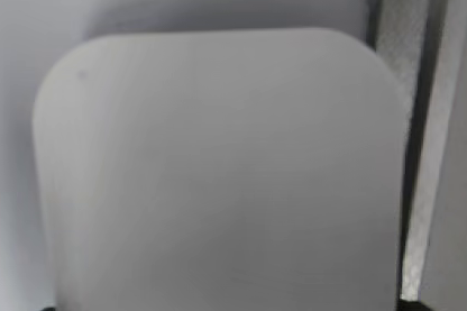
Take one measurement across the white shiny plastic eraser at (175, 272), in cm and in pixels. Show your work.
True span ≈ 6.0 cm
Opposite edges: (55, 272), (395, 272)
Span in the image = 395 − 55 = 340 px
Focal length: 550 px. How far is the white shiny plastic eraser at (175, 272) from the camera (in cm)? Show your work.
Depth = focal length × true span / span in the image = 550 × 6.0 / 340 = 9.7 cm
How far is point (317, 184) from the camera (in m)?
0.092
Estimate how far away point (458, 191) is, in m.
0.132
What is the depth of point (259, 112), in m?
0.089
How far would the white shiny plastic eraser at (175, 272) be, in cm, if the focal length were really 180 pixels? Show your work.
Depth = focal length × true span / span in the image = 180 × 6.0 / 340 = 3.2 cm
